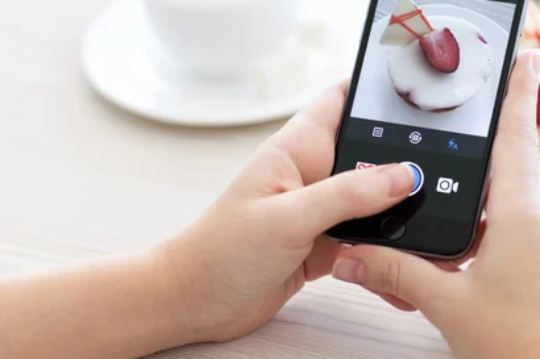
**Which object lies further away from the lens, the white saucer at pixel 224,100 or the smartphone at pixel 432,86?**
white saucer

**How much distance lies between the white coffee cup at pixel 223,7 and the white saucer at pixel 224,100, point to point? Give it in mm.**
54

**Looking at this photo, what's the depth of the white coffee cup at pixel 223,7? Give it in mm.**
735

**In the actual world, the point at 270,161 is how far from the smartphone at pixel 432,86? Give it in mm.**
80

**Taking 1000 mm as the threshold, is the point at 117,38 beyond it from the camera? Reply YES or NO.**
NO

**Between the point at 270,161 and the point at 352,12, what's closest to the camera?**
point at 270,161

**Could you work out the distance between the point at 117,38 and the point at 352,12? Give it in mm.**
133

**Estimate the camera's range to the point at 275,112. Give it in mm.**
749

